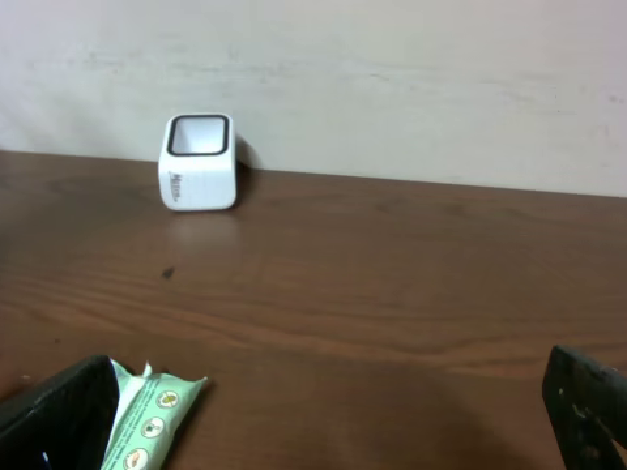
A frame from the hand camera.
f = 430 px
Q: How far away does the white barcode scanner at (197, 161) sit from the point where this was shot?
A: 48.7 cm
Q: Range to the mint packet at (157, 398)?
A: 25.4 cm
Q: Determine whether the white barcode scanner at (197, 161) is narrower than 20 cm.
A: yes
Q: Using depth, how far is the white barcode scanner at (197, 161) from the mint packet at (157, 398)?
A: 29.9 cm
